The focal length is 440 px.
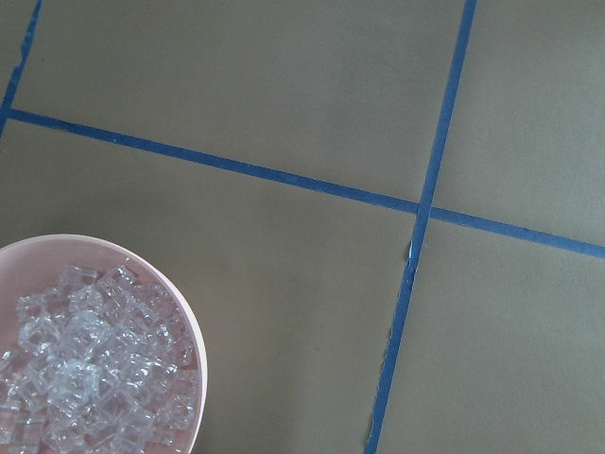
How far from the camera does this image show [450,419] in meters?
0.365

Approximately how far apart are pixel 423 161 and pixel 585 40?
18.9cm

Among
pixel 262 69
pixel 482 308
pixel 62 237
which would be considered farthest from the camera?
pixel 262 69

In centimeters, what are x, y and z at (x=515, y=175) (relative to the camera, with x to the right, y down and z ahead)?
(18.8, -4.4, 38.7)

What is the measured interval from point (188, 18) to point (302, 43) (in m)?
0.112

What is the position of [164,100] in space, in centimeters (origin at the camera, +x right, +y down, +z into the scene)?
(-13.0, -11.7, 40.8)

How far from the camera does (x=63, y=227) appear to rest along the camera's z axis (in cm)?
39.8

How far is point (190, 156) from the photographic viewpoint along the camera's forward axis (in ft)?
1.315

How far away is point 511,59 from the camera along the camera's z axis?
40.0 cm

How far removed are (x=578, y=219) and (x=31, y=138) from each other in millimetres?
501

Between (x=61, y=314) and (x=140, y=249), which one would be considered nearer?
(x=61, y=314)

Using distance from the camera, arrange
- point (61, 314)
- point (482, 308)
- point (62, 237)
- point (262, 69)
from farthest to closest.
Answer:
point (262, 69) → point (482, 308) → point (61, 314) → point (62, 237)

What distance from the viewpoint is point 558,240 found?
379mm

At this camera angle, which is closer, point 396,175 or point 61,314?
point 61,314

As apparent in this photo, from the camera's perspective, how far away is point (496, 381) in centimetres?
36.7

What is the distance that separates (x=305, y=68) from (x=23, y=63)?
0.272m

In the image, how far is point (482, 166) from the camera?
0.389 meters

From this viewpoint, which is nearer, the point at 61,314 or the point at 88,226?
the point at 61,314

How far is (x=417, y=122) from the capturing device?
396 mm

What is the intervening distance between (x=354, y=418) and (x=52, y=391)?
0.240m

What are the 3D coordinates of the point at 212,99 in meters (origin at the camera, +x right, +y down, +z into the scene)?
(-0.085, -0.117, 0.407)

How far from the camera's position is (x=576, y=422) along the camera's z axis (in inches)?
14.22

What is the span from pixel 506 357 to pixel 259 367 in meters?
0.210
